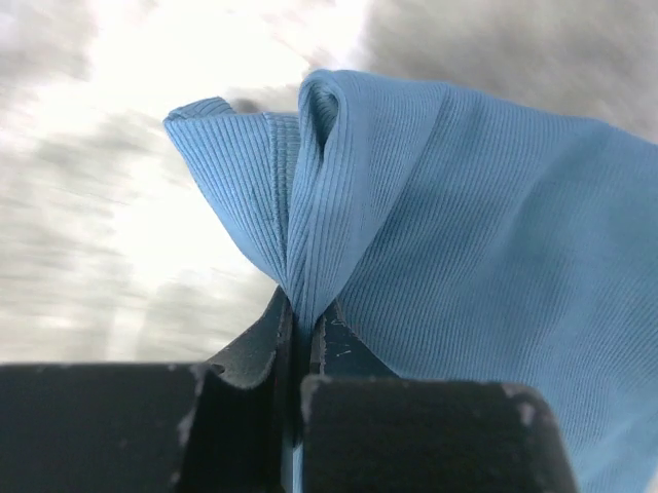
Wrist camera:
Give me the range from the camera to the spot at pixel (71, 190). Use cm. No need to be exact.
Approximately 16 cm.
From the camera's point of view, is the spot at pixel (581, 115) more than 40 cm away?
no
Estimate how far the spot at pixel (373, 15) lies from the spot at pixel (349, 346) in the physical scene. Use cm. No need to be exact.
About 11 cm.
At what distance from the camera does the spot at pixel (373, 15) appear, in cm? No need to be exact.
The spot at pixel (373, 15) sits about 13 cm away.
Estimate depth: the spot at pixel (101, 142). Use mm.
I'd say 153 mm.
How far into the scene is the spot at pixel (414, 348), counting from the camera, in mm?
About 145 mm.
